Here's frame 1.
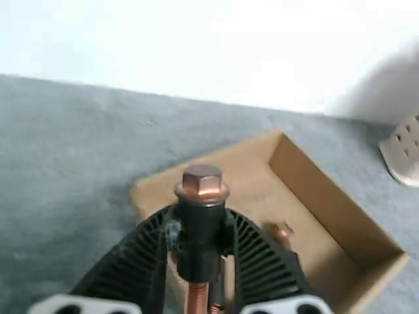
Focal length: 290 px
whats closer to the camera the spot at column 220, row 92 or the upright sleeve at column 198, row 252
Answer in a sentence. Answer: The upright sleeve at column 198, row 252 is the nearer one.
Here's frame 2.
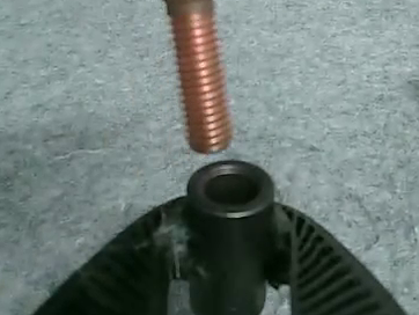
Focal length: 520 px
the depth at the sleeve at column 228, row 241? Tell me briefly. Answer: Depth: 0.106 meters.
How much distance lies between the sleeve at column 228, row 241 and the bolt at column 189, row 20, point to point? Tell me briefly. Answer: Looks like 0.044 meters.
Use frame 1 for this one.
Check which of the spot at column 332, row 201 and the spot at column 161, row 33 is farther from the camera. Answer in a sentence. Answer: It's the spot at column 161, row 33.
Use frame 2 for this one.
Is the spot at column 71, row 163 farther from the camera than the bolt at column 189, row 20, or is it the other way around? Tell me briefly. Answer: Farther: the spot at column 71, row 163
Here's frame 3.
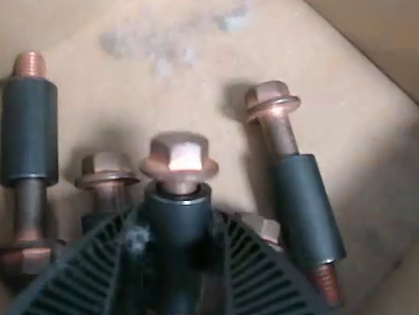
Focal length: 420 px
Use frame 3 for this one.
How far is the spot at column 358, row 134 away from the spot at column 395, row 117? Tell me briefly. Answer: Somewhere around 0.017 meters.
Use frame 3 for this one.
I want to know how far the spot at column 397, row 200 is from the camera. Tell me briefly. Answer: About 0.158 meters from the camera.
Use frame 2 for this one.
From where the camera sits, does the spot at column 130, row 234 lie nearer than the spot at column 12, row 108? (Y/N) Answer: Y
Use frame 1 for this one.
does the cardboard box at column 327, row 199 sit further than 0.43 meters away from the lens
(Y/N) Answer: N
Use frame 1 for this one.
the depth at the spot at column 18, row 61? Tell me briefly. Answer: 0.327 meters, roughly.
